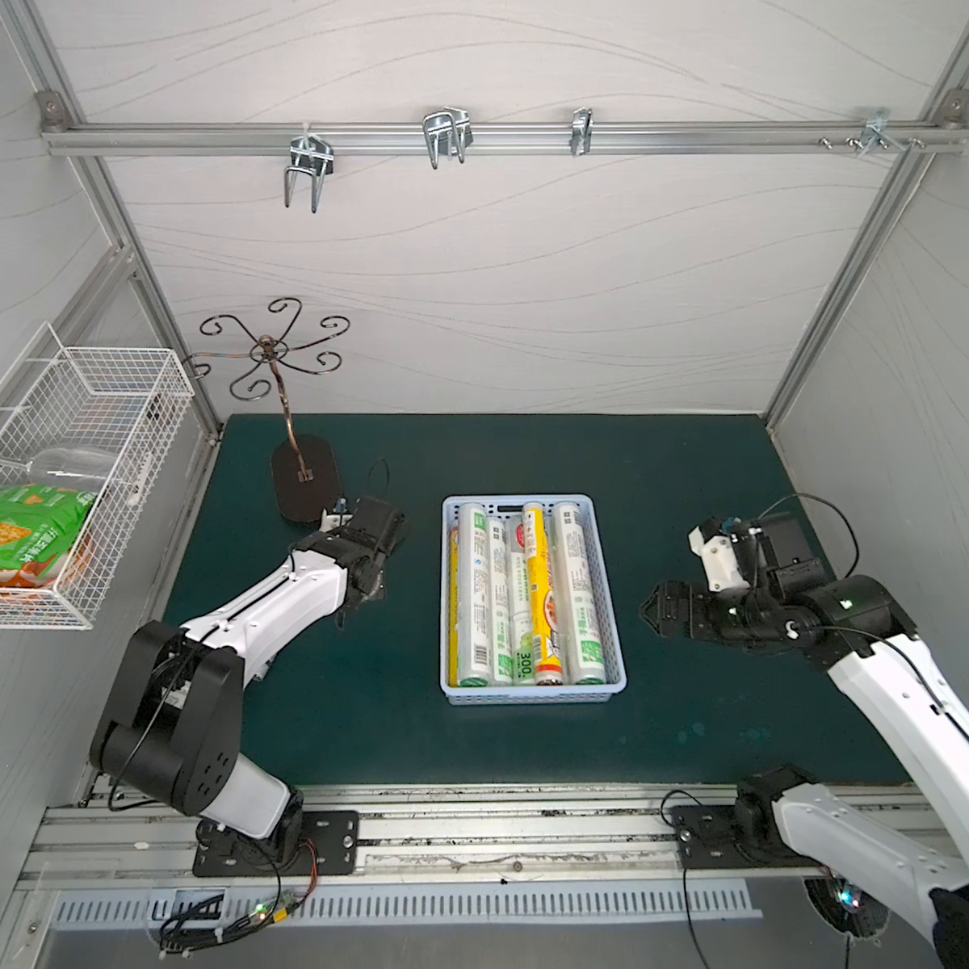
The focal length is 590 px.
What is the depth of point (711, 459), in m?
1.169
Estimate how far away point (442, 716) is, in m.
0.854
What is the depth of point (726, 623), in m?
0.640
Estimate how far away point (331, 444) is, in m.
1.180
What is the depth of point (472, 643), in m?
0.836
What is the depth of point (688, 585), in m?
0.673
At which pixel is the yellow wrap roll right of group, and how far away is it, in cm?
(453, 532), 101.9 cm
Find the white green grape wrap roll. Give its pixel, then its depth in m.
(501, 534), 1.008 m
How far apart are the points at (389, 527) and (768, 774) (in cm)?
53.5
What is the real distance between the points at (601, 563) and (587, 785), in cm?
31.4
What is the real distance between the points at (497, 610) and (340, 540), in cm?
33.2
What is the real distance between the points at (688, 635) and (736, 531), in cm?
13.6
